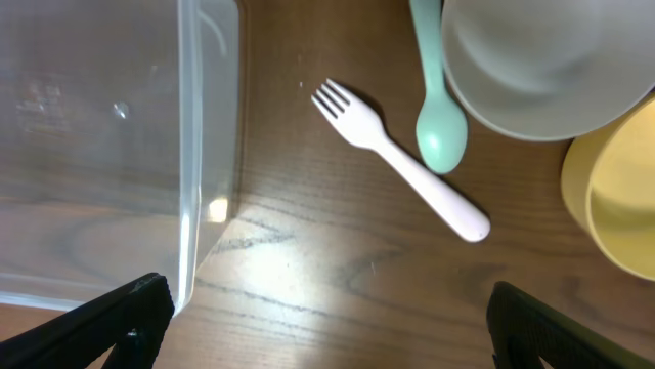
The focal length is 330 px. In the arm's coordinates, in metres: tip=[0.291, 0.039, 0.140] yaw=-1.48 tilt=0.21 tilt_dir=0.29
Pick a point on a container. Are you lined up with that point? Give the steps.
Container: pixel (119, 67)
Going straight down, the gripper lands at: (334, 185)
Error right in the picture ~ -0.153 m
Error up in the picture ~ 0.084 m
Picture right, in the arm's axes = (cos(yaw), sin(yaw)) = (cos(-1.48), sin(-1.48)) = (0.091, -0.996)
Picture up, in the arm's axes = (-sin(yaw), cos(yaw)) = (0.996, 0.091)
Move = error right * picture right + error up * picture up = -0.153 * (0.091, -0.996) + 0.084 * (0.996, 0.091) = (0.070, 0.160) m
Goal = tip + move = (0.291, 0.039) + (0.070, 0.160) = (0.361, 0.199) m
Length of the move = sqrt(0.070**2 + 0.160**2) = 0.175 m
Lined up (within 0.02 m)? 0.175 >= 0.02, so no
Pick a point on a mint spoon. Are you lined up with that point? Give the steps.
Mint spoon: pixel (442, 119)
Going straight down, the gripper lands at: (334, 185)
Error right in the picture ~ 0.072 m
Error up in the picture ~ 0.049 m
Picture right, in the arm's axes = (cos(yaw), sin(yaw)) = (cos(-1.48), sin(-1.48)) = (0.091, -0.996)
Picture up, in the arm's axes = (-sin(yaw), cos(yaw)) = (0.996, 0.091)
Move = error right * picture right + error up * picture up = 0.072 * (0.091, -0.996) + 0.049 * (0.996, 0.091) = (0.055, -0.067) m
Goal = tip + move = (0.291, 0.039) + (0.055, -0.067) = (0.346, -0.028) m
Length of the move = sqrt(0.055**2 + (-0.067)**2) = 0.087 m
Lined up (within 0.02 m)? 0.087 >= 0.02, so no
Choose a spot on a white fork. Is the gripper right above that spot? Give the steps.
White fork: pixel (351, 116)
Going straight down, the gripper lands at: (334, 185)
Error right in the picture ~ 0.011 m
Error up in the picture ~ 0.050 m
Picture right, in the arm's axes = (cos(yaw), sin(yaw)) = (cos(-1.48), sin(-1.48)) = (0.091, -0.996)
Picture up, in the arm's axes = (-sin(yaw), cos(yaw)) = (0.996, 0.091)
Move = error right * picture right + error up * picture up = 0.011 * (0.091, -0.996) + 0.050 * (0.996, 0.091) = (0.051, -0.006) m
Goal = tip + move = (0.291, 0.039) + (0.051, -0.006) = (0.342, 0.033) m
Length of the move = sqrt(0.051**2 + (-0.006)**2) = 0.051 m
Lined up (within 0.02 m)? 0.051 >= 0.02, so no
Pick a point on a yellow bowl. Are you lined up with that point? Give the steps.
Yellow bowl: pixel (608, 170)
Going straight down, the gripper lands at: (334, 185)
Error right in the picture ~ 0.186 m
Error up in the picture ~ 0.015 m
Picture right, in the arm's axes = (cos(yaw), sin(yaw)) = (cos(-1.48), sin(-1.48)) = (0.091, -0.996)
Picture up, in the arm's axes = (-sin(yaw), cos(yaw)) = (0.996, 0.091)
Move = error right * picture right + error up * picture up = 0.186 * (0.091, -0.996) + 0.015 * (0.996, 0.091) = (0.032, -0.184) m
Goal = tip + move = (0.291, 0.039) + (0.032, -0.184) = (0.323, -0.145) m
Length of the move = sqrt(0.032**2 + (-0.184)**2) = 0.187 m
Lined up (within 0.02 m)? 0.187 >= 0.02, so no
